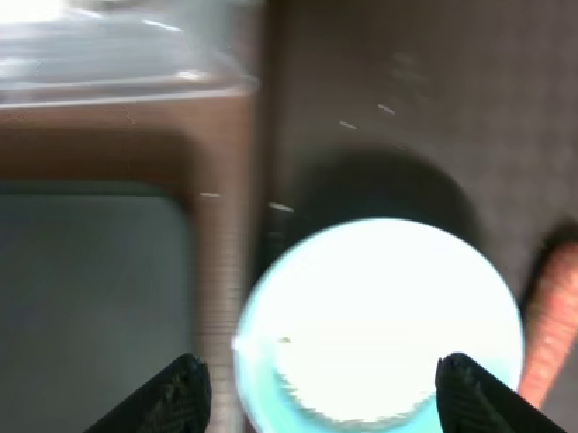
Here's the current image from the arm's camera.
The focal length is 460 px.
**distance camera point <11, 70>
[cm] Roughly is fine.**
Looks like 22 centimeters.

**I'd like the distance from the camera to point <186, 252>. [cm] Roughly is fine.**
Roughly 24 centimeters from the viewpoint.

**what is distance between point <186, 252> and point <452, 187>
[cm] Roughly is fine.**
I'd say 14 centimeters.

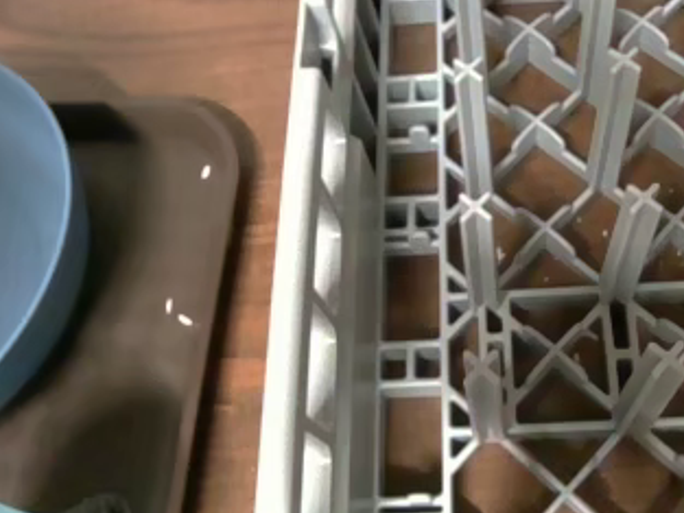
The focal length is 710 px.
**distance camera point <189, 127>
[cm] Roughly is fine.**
Looks like 37 centimeters.

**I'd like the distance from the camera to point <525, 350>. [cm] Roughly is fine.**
Roughly 27 centimeters from the viewpoint.

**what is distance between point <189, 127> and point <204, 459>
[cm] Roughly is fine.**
I'd say 16 centimeters.

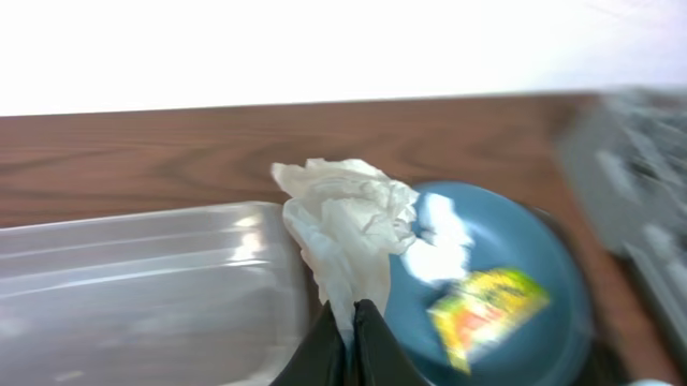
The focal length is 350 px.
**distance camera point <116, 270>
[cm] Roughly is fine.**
Looks like 34 centimeters.

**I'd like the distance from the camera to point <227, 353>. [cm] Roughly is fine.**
Roughly 31 centimeters from the viewpoint.

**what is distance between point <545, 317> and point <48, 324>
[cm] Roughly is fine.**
I'd say 45 centimeters.

